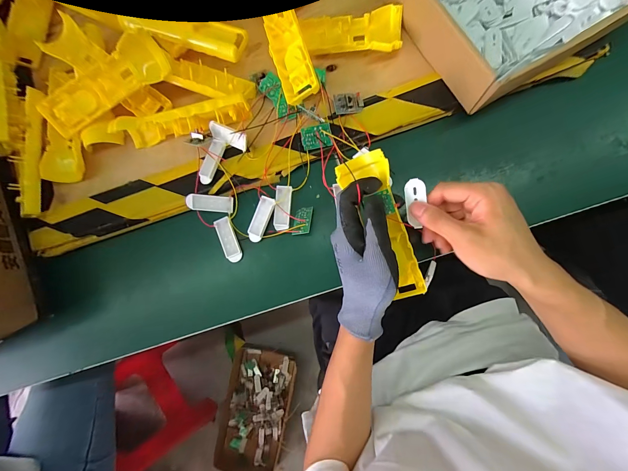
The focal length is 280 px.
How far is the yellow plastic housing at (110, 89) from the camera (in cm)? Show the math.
Edge pixels: (40, 111), (153, 40)
Actual size: about 15.7 cm
Size in pixels = sqrt((153 - 40)^2 + (111 - 40)^2) = 133 px
Depth = focal length * actual size / size in pixels = 280 * 15.7 / 133 = 33.1 cm
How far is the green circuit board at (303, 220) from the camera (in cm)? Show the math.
Edge pixels: (304, 207), (299, 235)
Actual size: about 3.5 cm
Size in pixels = sqrt((304 - 299)^2 + (235 - 207)^2) = 28 px
Depth = focal length * actual size / size in pixels = 280 * 3.5 / 28 = 35.0 cm
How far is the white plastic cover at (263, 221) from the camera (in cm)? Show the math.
Edge pixels: (269, 197), (252, 242)
Actual size: about 6.0 cm
Size in pixels = sqrt((269 - 252)^2 + (242 - 197)^2) = 48 px
Depth = focal length * actual size / size in pixels = 280 * 6.0 / 48 = 35.0 cm
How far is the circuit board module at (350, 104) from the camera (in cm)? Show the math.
Edge pixels: (332, 104), (364, 104)
Actual size: about 3.8 cm
Size in pixels = 364 - 332 = 32 px
Depth = focal length * actual size / size in pixels = 280 * 3.8 / 32 = 33.2 cm
